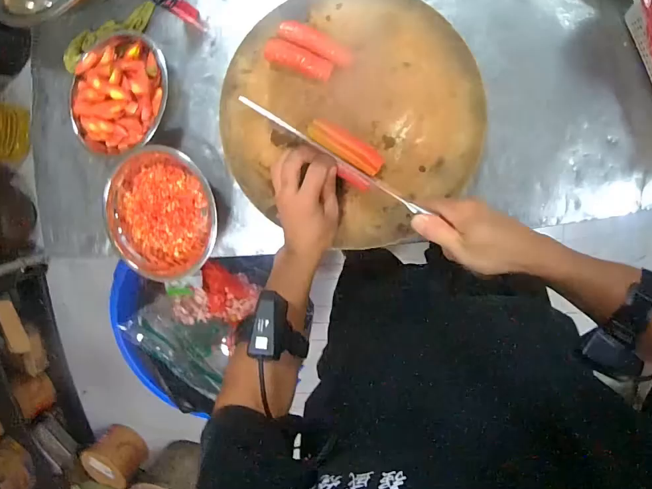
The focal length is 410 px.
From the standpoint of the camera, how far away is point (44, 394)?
1314mm

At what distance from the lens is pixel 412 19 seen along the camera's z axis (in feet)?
1.46

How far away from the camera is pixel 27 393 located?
1242 millimetres

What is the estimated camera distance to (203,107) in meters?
0.54

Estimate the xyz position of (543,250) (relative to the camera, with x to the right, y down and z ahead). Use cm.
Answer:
(18.9, 1.1, 32.1)

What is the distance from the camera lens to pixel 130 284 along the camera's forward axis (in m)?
0.88

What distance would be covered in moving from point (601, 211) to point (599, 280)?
0.943 ft

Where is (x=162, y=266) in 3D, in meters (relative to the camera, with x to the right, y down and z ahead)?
(-0.242, 0.039, 0.571)

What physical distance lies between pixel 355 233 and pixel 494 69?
291mm

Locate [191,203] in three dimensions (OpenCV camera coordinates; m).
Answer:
(-0.193, -0.054, 0.564)

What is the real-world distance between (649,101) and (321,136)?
1.682 ft

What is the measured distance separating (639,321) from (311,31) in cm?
48.5

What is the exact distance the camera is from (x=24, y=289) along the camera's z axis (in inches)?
46.75

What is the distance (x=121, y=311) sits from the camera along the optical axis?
88.3 cm

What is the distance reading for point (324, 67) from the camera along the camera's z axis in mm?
465

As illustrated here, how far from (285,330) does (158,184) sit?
0.29 metres

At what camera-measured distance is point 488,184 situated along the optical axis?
52.1 cm

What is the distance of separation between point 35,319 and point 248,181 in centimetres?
133.9
